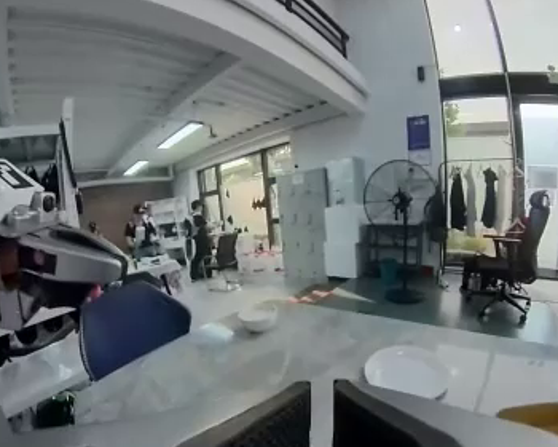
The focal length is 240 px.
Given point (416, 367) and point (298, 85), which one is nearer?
point (416, 367)

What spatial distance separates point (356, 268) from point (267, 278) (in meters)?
1.768

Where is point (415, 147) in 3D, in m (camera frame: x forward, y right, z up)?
(2.837, 1.744, 1.056)

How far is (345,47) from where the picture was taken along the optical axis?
10.785 feet

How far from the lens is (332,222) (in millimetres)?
3234

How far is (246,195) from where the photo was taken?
16.770ft

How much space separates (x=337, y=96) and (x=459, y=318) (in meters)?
2.807

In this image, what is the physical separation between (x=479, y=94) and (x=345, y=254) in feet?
9.330

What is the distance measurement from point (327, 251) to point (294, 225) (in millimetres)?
712

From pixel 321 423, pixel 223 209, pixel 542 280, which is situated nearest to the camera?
pixel 321 423

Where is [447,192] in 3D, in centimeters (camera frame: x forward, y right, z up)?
(266.5, 213.9, 47.3)

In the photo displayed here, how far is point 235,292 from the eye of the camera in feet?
12.179

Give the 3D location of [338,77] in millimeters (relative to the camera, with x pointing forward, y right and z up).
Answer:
(2717, 662, 1797)

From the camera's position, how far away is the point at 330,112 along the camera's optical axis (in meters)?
3.517

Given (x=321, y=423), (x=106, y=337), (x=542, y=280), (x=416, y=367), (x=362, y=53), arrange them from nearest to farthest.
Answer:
1. (x=321, y=423)
2. (x=416, y=367)
3. (x=106, y=337)
4. (x=542, y=280)
5. (x=362, y=53)

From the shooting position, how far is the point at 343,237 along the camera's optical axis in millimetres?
3138

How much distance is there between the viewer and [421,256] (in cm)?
284.0

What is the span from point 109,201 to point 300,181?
4.195 m

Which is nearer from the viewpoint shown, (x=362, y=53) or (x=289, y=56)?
(x=289, y=56)

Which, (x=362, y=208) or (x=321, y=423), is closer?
(x=321, y=423)

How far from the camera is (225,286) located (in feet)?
13.286

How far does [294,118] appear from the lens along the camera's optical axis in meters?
3.931

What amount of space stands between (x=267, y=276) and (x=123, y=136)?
134.33 inches
